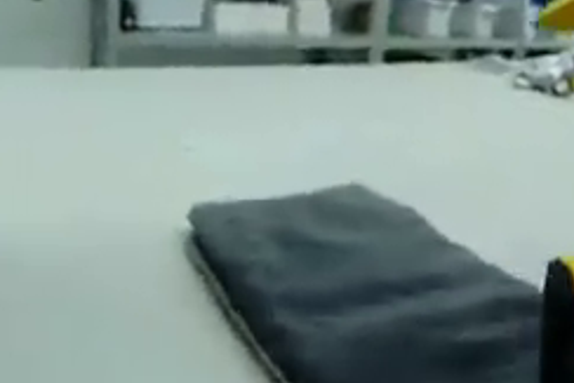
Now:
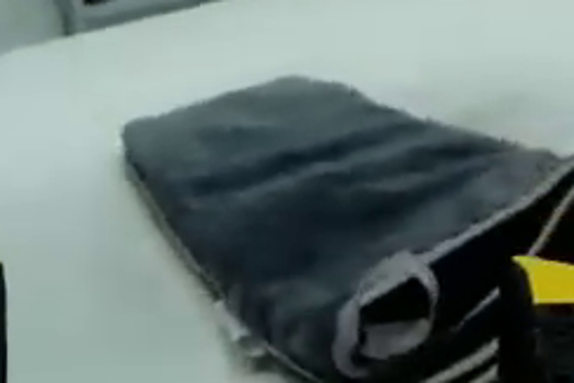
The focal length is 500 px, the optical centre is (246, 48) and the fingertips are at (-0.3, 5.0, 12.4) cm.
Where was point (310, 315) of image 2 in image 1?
out of view
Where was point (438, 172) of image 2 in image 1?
[515, 325]
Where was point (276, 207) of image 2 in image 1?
[371, 341]
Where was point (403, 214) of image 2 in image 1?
[492, 366]
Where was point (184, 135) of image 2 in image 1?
[261, 233]
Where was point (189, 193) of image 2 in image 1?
[277, 305]
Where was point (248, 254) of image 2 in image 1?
out of view
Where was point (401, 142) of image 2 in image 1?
[478, 289]
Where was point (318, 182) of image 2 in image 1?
[410, 321]
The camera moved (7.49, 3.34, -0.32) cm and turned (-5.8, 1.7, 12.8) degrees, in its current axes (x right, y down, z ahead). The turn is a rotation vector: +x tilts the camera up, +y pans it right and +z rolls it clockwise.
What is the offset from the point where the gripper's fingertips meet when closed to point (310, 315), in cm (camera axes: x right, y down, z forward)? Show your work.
Match in image 1: out of view, so can't triangulate
Depth ~ 14.3 cm
Right of the camera ~ 2.1 cm
Down from the camera ~ 8.6 cm
From the fingertips = (right, down, depth) - fingertips = (2.1, 8.6, 14.3) - (-0.3, 5.0, 12.4) = (2.4, 3.6, 1.9) cm
If I closed now, would that point be between the fingertips? no
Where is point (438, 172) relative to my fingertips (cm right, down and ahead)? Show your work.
Match in image 1: (515, 325)
Lens distortion: too large to triangulate
Depth ~ 24.2 cm
Right of the camera ~ 10.1 cm
Down from the camera ~ 6.5 cm
From the fingertips = (right, down, depth) - fingertips = (10.1, 6.5, 24.2) - (-0.3, 5.0, 12.4) = (10.4, 1.5, 11.8) cm
If I closed now, would that point be between the fingertips? no
